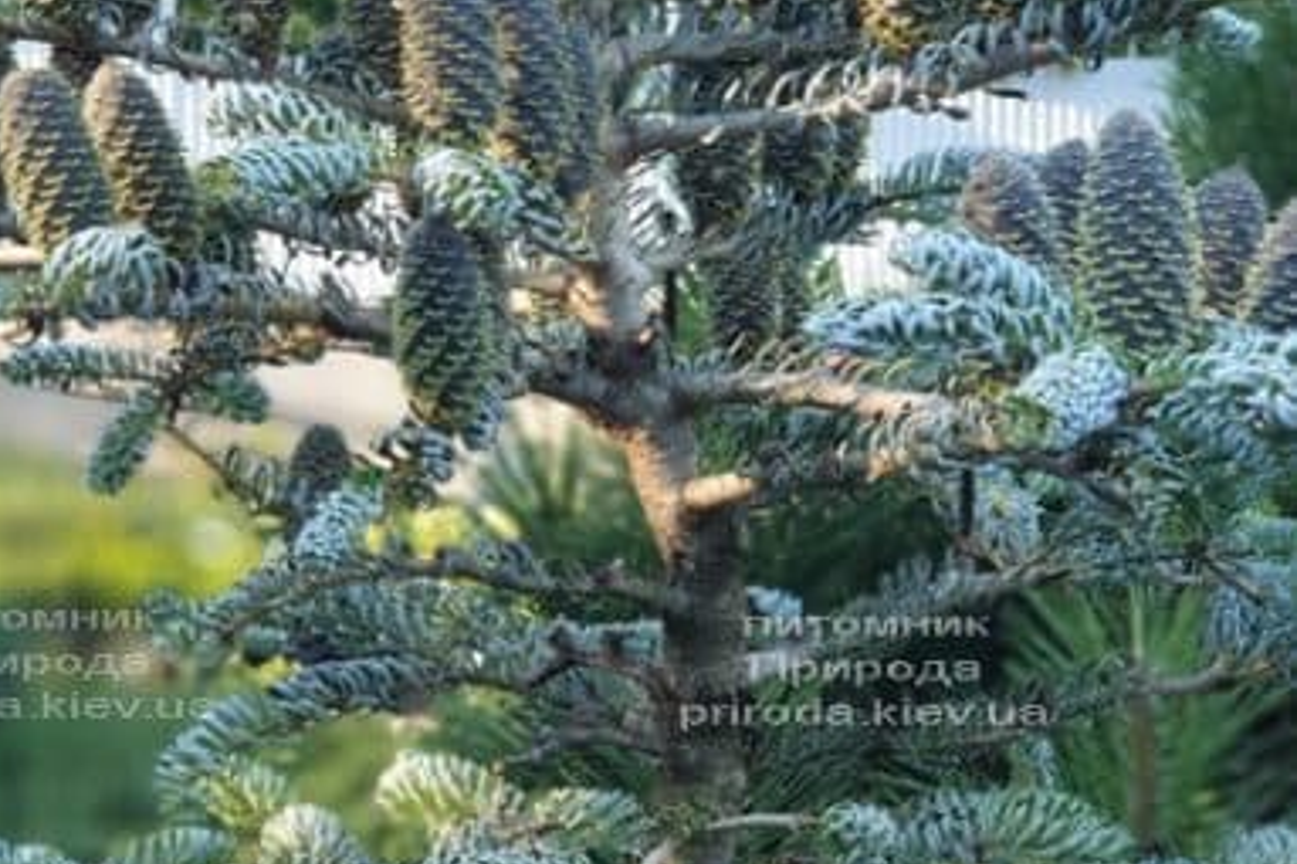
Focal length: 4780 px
the upright cone seen at [1136, 238] real-world length: 0.2 feet
lens-to-tree trunk distance: 4.5 feet
the upright cone seen at [1136, 238] measured width: 0.1 feet
the upright cone seen at [1136, 238] distance from lens: 3.9 feet
